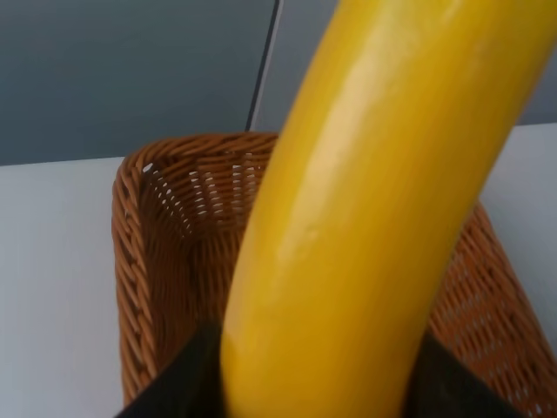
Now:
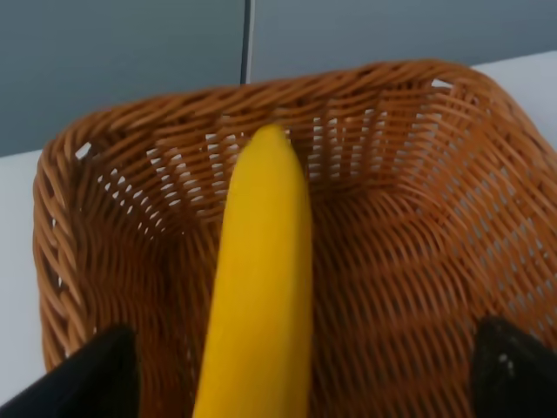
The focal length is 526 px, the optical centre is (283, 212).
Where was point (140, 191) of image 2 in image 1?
[179, 201]
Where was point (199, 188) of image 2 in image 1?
[221, 204]
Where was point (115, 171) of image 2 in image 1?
[165, 184]
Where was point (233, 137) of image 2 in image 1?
[252, 169]
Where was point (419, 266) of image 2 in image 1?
hidden
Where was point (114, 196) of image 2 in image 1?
[163, 202]
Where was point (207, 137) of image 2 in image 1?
[234, 167]
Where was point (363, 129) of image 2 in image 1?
hidden
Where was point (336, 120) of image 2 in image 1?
hidden
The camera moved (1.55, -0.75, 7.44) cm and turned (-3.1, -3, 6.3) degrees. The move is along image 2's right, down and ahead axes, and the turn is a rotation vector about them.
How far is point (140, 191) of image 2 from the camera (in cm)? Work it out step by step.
Same point in image 1: (179, 201)
Lens distortion: small
Without the rotation = (179, 201) rotated by (3.1, 3, -6.3) degrees = (205, 183)
Shift in x = 205 - 140 = 65 px
Pixels from centre = 205 - 283 = -78 px
Depth = (focal length * move right - pixels from centre * move ahead) / shift = (526 * 1.55 - (-78) * 7.44) / 65 = (815.3 - (-580.32)) / 65 = 1395.62 / 65 = 21.5 cm
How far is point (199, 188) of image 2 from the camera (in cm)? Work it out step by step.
Same point in image 1: (221, 204)
Lens distortion: small
Without the rotation = (221, 204) rotated by (3.1, 3, -6.3) degrees = (247, 181)
Shift in x = 247 - 199 = 48 px
Pixels from centre = 247 - 283 = -36 px
Depth = (focal length * move right - pixels from centre * move ahead) / shift = (526 * 1.55 - (-36) * 7.44) / 48 = (815.3 - (-267.84)) / 48 = 1083.14 / 48 = 22.6 cm
